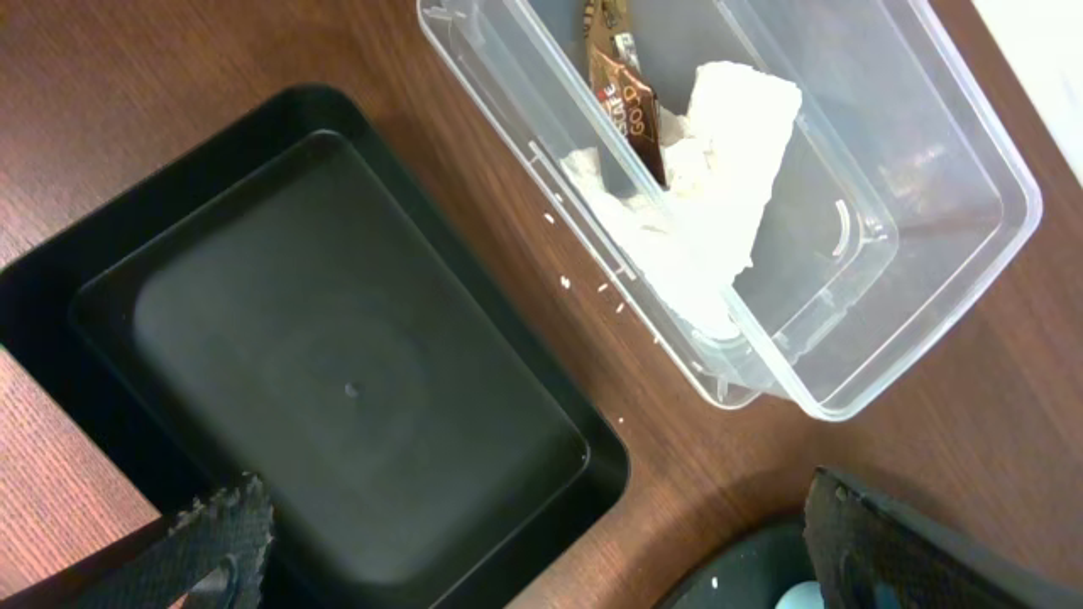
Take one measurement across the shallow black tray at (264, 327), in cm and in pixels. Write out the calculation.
Actual size ≈ 19.4 cm
Edges: (161, 510), (474, 262)
Apparent size = √((474 − 161)² + (510 − 262)²) = 399 px
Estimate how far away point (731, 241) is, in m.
0.333
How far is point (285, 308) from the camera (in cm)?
30.1
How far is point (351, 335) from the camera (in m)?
0.308
